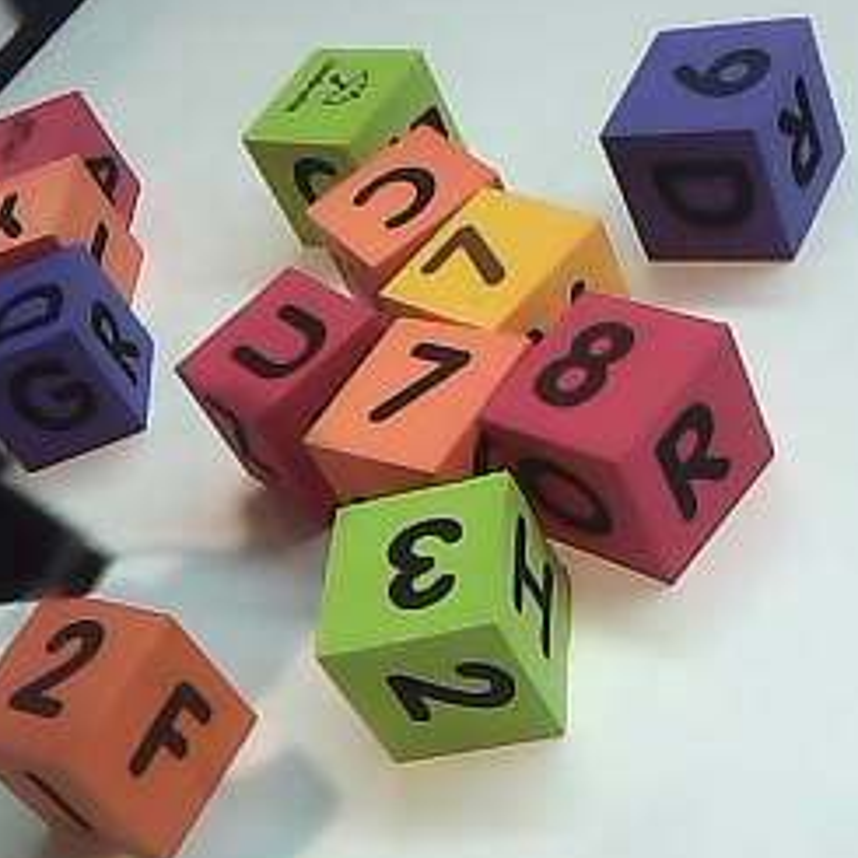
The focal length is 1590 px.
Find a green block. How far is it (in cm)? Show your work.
Location: (443, 614)
Endpoints: (422, 487), (462, 750)
Span in the image = √((462 − 422)² + (750 − 487)²) = 266 px
Real span ≈ 7.0 cm
Depth = focal length × real span / span in the image = 1590 × 7.0 / 266 = 41.8 cm
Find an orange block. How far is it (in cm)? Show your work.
Location: (110, 723)
Endpoints: (4, 649), (216, 791)
Span in the image = √((216 − 4)² + (791 − 649)²) = 255 px
Real span ≈ 7.0 cm
Depth = focal length × real span / span in the image = 1590 × 7.0 / 255 = 43.6 cm
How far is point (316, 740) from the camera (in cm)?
44.7
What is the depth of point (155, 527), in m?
0.54
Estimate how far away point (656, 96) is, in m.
0.48
